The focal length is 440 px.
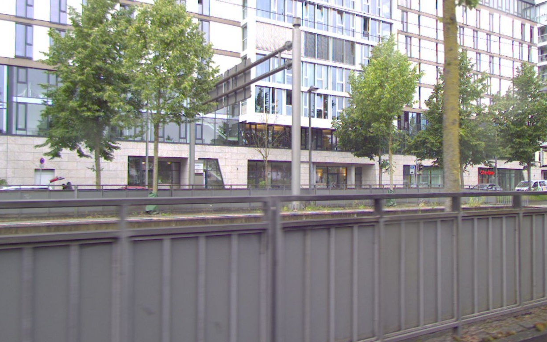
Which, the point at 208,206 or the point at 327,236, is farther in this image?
the point at 208,206

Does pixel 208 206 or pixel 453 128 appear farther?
pixel 208 206

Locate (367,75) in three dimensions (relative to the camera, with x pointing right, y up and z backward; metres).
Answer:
(3.82, 3.76, -17.66)

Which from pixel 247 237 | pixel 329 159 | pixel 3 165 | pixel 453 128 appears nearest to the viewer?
pixel 453 128

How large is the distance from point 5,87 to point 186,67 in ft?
85.1

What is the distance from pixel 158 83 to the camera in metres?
13.0

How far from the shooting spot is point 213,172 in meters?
41.4

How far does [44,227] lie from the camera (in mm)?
10059

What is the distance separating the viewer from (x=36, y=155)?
101 feet

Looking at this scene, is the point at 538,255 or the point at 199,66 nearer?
the point at 538,255

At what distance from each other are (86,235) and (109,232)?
631mm

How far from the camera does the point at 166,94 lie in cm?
1303

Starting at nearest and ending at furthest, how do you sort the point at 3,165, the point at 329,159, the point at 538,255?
the point at 538,255 < the point at 3,165 < the point at 329,159

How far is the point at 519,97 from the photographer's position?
43.9m

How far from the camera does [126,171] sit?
40550mm

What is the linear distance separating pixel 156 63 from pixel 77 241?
6.59m

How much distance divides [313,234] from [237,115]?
33.2 metres

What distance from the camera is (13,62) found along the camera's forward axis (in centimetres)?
3364

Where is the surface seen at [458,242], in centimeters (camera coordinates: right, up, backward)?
(125, -46, -291)

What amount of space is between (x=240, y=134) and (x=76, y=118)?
19603 mm

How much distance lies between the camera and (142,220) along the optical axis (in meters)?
11.1

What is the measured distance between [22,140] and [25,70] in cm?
737

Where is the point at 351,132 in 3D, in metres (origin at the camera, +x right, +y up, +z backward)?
(5.84, 2.79, -32.50)
